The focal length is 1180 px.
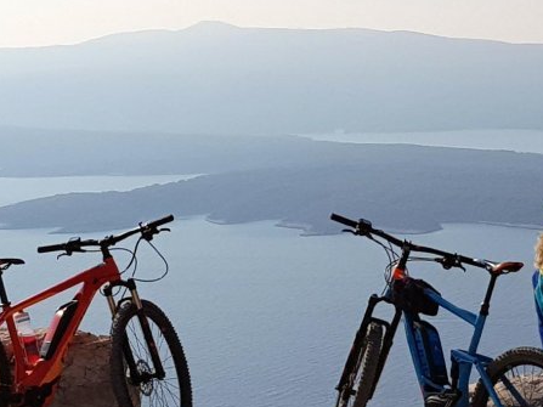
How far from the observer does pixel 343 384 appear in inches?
280

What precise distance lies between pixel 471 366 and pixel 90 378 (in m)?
2.40

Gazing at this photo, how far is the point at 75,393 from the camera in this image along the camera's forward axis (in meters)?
7.17

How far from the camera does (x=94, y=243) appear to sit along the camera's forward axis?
23.0 feet

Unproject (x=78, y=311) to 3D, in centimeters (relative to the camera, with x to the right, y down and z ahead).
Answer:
(-113, 63, 687)

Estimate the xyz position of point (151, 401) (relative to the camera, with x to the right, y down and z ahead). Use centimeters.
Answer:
(-74, 121, 722)

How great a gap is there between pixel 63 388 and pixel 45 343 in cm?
46

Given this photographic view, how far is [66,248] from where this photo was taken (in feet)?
22.4

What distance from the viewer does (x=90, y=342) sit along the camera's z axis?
735cm

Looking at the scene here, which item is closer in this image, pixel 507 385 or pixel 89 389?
pixel 507 385

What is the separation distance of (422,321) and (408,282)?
0.23m

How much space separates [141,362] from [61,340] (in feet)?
1.87

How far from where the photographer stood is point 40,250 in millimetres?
6485

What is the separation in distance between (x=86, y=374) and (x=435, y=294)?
2.24m

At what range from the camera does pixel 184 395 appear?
7364mm

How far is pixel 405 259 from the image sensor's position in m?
6.50

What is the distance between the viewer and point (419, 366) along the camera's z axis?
6.48 metres

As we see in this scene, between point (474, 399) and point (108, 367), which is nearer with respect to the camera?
point (474, 399)

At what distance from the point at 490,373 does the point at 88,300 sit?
2382 mm

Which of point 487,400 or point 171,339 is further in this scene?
point 171,339

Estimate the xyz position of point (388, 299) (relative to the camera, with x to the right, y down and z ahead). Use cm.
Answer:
(66, 54, 664)
